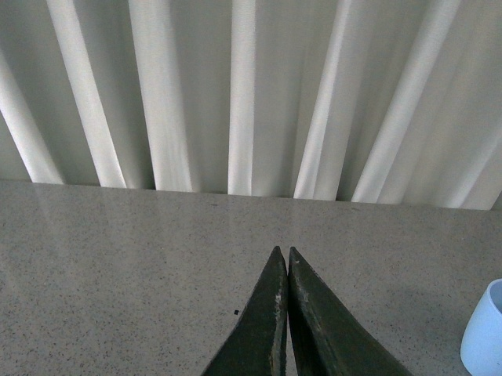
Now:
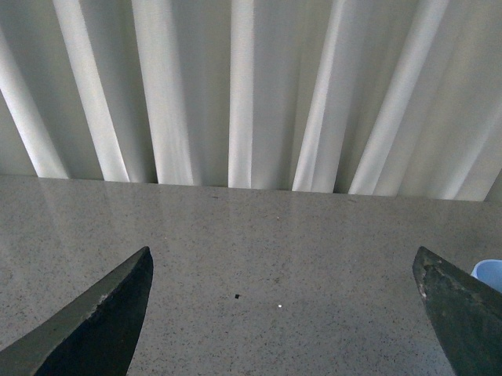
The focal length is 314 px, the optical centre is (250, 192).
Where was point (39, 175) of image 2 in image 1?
[33, 180]
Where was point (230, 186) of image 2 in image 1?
[230, 193]
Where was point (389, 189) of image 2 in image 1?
[393, 197]
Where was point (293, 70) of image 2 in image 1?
[296, 75]
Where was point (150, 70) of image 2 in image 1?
[148, 73]
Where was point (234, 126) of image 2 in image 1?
[235, 132]
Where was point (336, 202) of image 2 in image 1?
[339, 210]
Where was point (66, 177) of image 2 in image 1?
[61, 182]
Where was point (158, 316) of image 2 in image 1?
[154, 333]
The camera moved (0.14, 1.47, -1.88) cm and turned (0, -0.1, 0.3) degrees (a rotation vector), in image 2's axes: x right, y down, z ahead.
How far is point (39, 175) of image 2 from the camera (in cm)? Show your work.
In image 1: (33, 180)
Lens distortion: small
Corrected for the turn = (33, 180) rotated by (0, 0.1, -0.3) degrees = (34, 181)
Parallax in y = 181 - 175 = 6 px, too small to triangulate
Estimated depth ≈ 68.2 cm
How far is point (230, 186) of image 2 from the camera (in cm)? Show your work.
In image 1: (230, 193)
Lens distortion: small
Corrected for the turn = (230, 193) rotated by (0, 0.1, -0.3) degrees = (231, 193)
Parallax in y = 193 - 186 = 7 px, too small to triangulate
Estimated depth ≈ 66.0 cm
